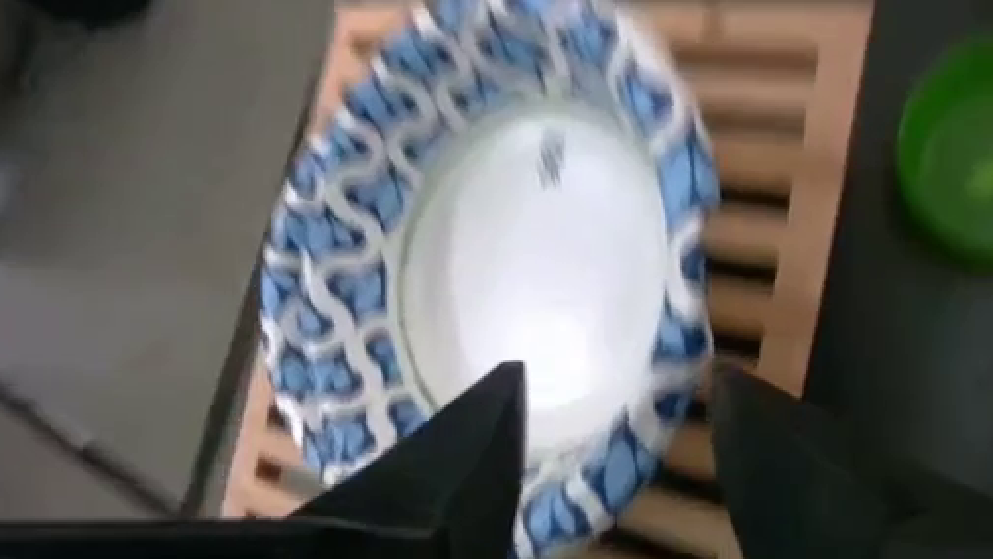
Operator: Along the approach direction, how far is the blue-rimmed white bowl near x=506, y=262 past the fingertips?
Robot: Approx. 14.9 cm.
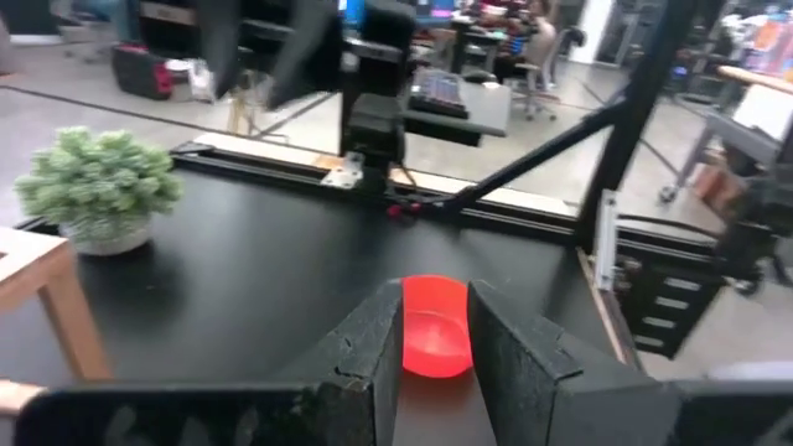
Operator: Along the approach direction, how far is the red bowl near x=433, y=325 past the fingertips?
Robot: Approx. 30.0 cm.
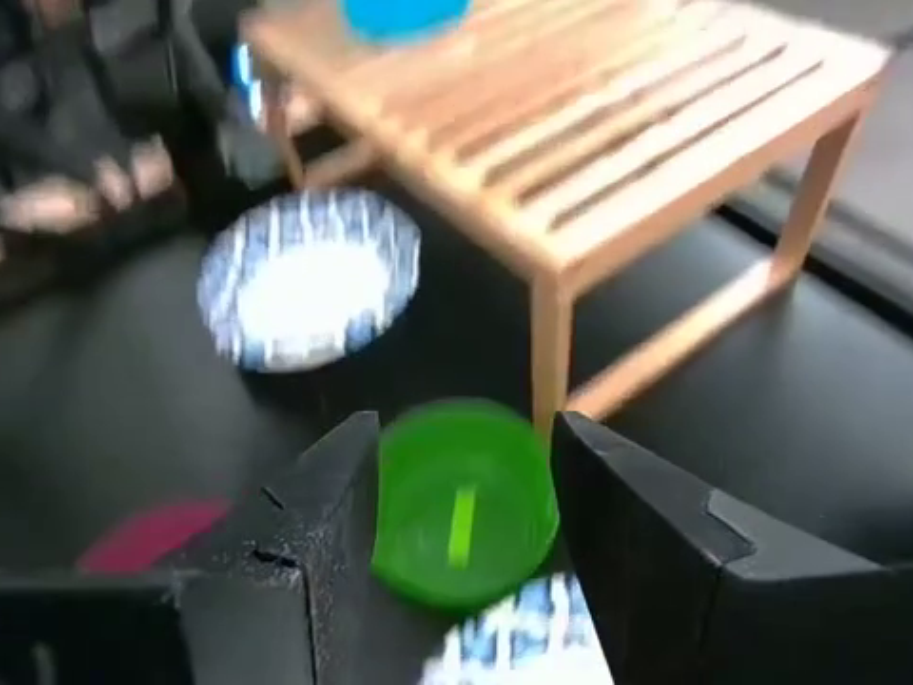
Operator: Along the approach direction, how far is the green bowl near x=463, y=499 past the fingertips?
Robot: Approx. 23.7 cm.
